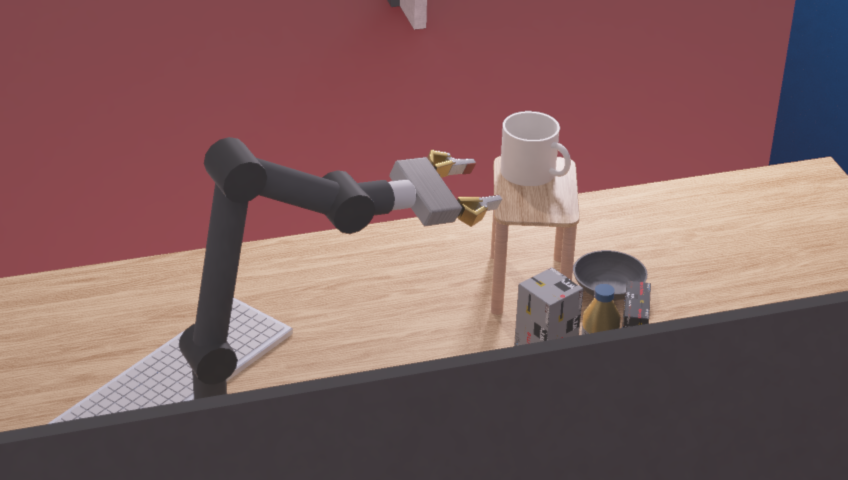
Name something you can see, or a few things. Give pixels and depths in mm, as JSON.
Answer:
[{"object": "mug", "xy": [531, 149], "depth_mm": 2836}]

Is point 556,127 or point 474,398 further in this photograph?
point 556,127

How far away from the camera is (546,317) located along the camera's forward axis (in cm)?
262.3

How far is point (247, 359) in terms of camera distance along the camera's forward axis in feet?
9.115

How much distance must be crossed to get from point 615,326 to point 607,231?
0.435 m

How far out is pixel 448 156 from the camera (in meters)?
2.626

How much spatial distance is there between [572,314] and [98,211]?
7.908 ft

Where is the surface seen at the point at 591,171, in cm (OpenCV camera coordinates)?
(47.2, -19.3, 501.8)

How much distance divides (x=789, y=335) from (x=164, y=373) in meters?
1.018

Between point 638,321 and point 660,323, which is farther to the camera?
point 638,321

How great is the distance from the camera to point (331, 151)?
506.9cm

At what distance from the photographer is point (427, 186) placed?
2550 mm

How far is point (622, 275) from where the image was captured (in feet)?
9.832

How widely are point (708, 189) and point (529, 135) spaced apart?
0.468m

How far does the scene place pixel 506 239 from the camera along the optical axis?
2828mm

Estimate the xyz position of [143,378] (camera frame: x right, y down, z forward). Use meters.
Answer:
(-0.430, 0.212, 2.729)

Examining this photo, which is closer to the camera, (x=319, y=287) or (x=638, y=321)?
(x=638, y=321)

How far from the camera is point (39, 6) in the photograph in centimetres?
573.7
